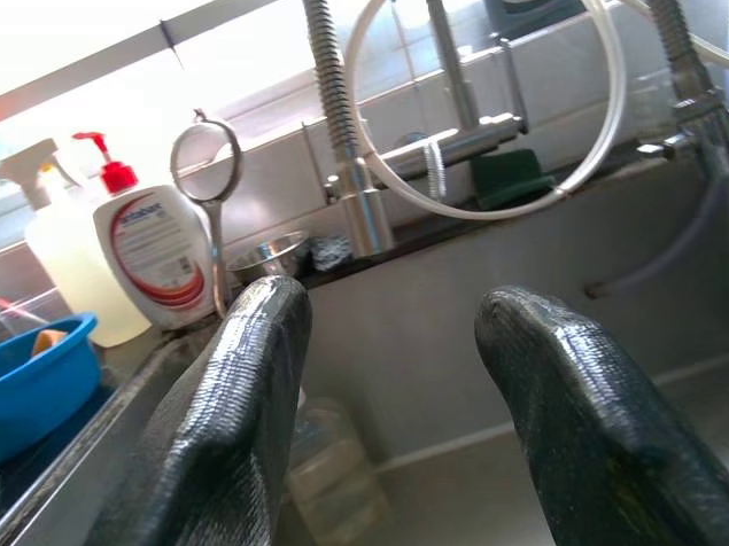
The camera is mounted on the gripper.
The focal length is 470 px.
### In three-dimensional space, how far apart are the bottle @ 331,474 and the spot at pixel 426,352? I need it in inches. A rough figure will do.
Just about 6 inches.

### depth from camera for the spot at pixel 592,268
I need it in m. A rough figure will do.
Around 0.42 metres.

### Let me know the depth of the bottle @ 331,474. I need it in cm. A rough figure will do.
I'd say 42 centimetres.

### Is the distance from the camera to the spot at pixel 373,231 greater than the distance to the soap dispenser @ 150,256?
No.

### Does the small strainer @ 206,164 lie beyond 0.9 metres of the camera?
No.

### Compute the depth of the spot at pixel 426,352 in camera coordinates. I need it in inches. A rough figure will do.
I'd estimate 18 inches.

